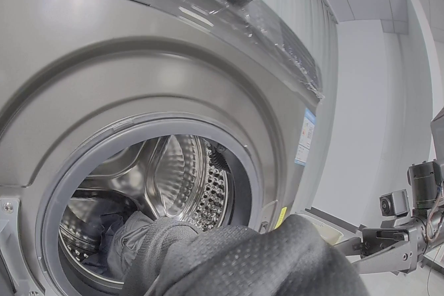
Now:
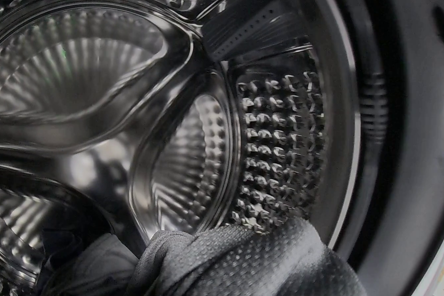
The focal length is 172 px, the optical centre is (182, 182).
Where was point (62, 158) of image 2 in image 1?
[108, 179]
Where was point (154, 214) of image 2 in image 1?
[158, 198]
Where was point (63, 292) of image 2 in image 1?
[122, 238]
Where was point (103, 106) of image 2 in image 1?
[125, 151]
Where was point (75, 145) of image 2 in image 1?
[114, 173]
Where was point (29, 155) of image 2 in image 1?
[92, 180]
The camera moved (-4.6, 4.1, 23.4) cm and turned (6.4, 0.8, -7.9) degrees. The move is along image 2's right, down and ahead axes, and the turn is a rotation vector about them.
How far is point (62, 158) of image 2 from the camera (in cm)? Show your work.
Match in image 1: (108, 179)
Lens distortion: too large to triangulate
Estimated depth ≈ 18.1 cm
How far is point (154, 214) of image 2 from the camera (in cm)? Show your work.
Match in image 1: (158, 198)
Lens distortion: small
Without the rotation = (158, 198) rotated by (-6.4, -0.8, 7.9) degrees = (152, 214)
Disparity in x = 152 - 154 = -2 px, too small to triangulate
Estimated depth ≈ 26.5 cm
